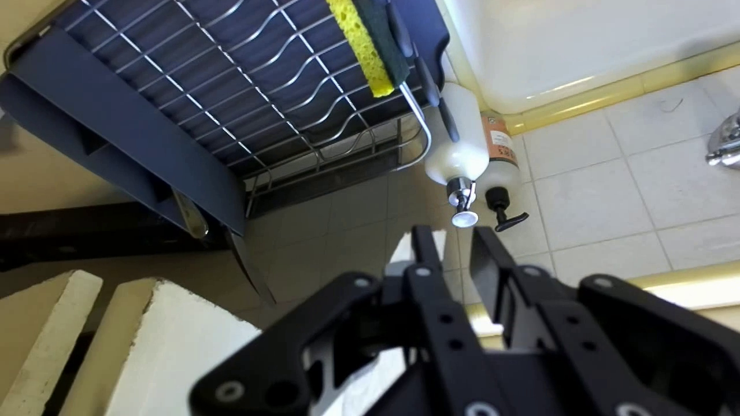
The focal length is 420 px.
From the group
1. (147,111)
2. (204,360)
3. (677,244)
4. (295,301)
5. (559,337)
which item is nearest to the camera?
(559,337)

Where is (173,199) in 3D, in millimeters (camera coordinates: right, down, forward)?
(-256, -13, 543)

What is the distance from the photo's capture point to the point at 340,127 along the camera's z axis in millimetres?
552

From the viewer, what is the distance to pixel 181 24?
1.420ft

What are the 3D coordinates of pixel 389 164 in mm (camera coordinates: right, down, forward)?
(20, -56, 526)

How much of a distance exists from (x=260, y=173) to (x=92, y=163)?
0.20 meters

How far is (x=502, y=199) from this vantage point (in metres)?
0.52

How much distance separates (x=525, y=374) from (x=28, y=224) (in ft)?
3.39

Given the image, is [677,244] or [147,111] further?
[147,111]

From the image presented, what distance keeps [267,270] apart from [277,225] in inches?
3.48

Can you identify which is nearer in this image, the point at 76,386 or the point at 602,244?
the point at 76,386

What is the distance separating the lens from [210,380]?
8.5 cm

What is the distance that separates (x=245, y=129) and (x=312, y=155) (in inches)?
3.73

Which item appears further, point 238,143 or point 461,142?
point 238,143

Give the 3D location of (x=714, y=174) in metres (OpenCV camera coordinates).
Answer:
(0.367, -0.037, 0.457)

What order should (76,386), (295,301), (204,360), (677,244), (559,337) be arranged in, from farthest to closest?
(295,301) → (677,244) → (204,360) → (76,386) → (559,337)

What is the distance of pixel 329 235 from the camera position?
673 millimetres

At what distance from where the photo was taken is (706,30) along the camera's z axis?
19.81 inches

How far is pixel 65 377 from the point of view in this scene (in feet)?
0.89

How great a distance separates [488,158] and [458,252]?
128 millimetres

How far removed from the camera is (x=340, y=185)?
0.55 meters

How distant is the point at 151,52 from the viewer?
0.46 meters

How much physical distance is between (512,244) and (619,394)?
0.47 metres
